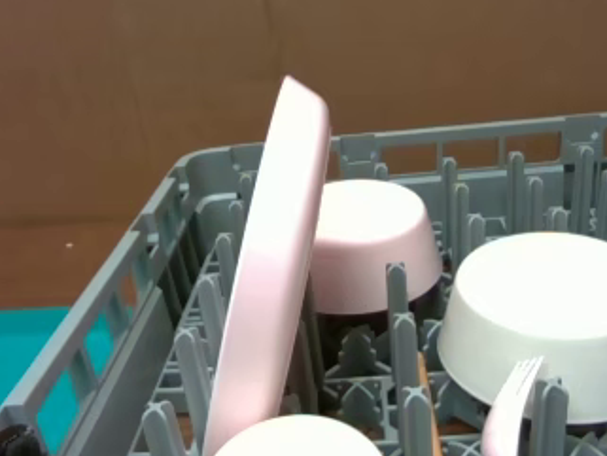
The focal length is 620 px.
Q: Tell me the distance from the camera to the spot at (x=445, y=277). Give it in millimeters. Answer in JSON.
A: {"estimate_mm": 444}
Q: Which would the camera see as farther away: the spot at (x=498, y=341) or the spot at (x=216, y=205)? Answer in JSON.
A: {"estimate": "spot at (x=216, y=205)"}
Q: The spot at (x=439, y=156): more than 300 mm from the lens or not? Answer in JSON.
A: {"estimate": true}
